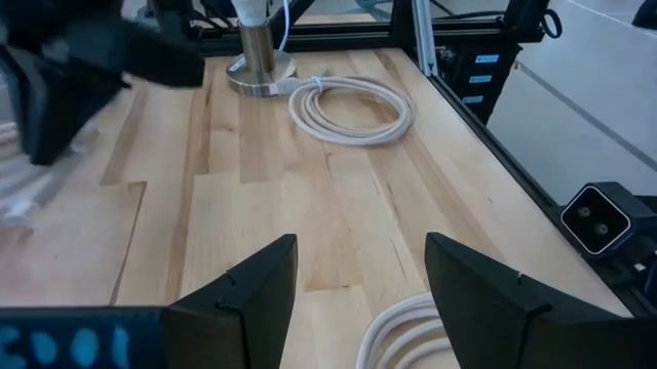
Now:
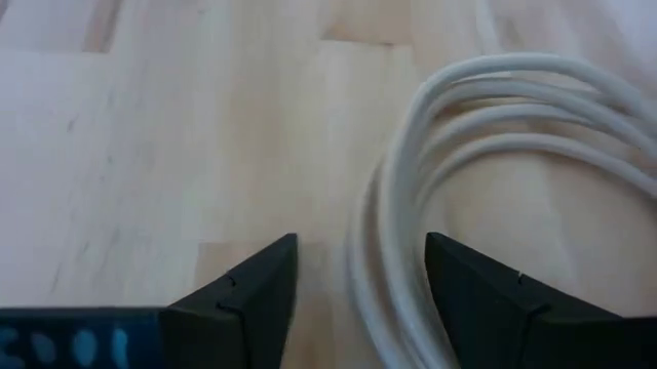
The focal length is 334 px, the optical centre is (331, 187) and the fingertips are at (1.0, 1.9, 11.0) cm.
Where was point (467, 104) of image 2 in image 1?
[401, 326]
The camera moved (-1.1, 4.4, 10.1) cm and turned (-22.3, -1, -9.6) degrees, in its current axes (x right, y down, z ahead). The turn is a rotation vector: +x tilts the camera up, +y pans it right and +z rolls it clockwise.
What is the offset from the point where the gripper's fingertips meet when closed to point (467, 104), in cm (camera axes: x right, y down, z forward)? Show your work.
Same point in image 1: (401, 326)
Lens distortion: small
With the camera's turn undone = (401, 326) rotated by (22.3, 1, 9.6) degrees = (389, 199)
Shift in y = 199 - 104 = 95 px
Pixels from centre = 199 - 187 = 12 px
Depth = (focal length * move down - pixels from centre * move ahead) / shift = (334 * 4.4 - 12 * 10.1) / 95 = (1469.6 - 121.2) / 95 = 1348.4 / 95 = 14.2 cm
Right of the camera = (x - centre x) * depth / focal length = (467 - 331) * 14.2 / 334 = 5.8 cm
Down from the camera = (y - centre y) * depth / focal length = (104 - 187) * 14.2 / 334 = -3.5 cm
From the fingertips = (right, down, depth) - fingertips = (5.8, -3.5, 14.2) - (1.0, 1.9, 11.0) = (4.8, -5.4, 3.2) cm
Would closing now pinch that exact spot? no
